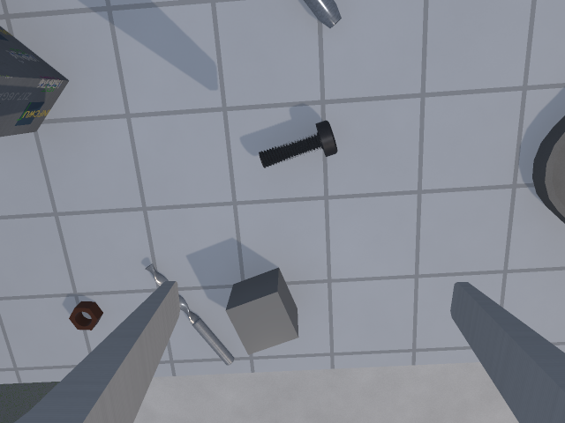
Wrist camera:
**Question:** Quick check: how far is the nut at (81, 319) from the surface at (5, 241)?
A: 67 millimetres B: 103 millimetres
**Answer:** A

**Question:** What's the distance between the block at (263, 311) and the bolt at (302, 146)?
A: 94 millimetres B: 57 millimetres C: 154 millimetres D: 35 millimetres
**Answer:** A

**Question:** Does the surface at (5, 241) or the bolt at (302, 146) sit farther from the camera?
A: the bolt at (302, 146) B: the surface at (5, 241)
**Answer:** B

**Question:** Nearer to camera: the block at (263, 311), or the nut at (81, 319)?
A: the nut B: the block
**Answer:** B

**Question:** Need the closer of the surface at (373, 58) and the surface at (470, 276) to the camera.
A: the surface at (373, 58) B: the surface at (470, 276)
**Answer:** A

